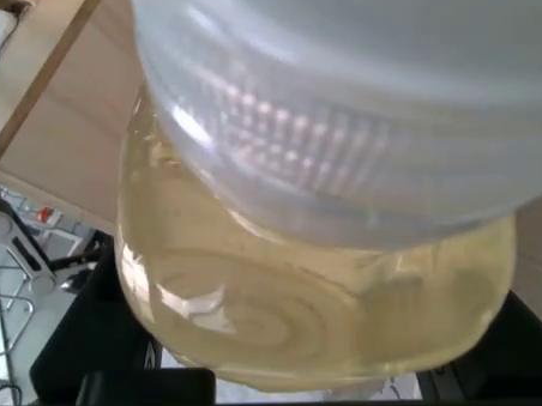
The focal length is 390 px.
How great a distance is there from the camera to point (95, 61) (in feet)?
1.718

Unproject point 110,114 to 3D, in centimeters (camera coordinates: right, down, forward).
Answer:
(-23.6, -13.1, 55.7)

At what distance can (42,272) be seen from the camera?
1.583 m

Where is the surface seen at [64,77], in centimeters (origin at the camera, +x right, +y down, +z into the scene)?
(-28.0, -17.1, 50.6)

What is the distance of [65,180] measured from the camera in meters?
0.547

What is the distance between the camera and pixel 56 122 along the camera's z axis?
0.517 meters

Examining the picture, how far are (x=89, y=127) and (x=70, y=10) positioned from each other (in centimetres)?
15.8

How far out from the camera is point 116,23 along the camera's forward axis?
1.715 ft

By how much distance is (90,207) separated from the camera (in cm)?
58.2

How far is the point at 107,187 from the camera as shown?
0.586m

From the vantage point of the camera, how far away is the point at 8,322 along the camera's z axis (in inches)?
98.69

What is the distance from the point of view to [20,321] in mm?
2379

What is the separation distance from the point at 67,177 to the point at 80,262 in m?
1.402

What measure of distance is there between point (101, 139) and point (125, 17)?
0.574 ft

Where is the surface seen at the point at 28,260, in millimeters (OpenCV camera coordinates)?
(-996, 237, 1523)
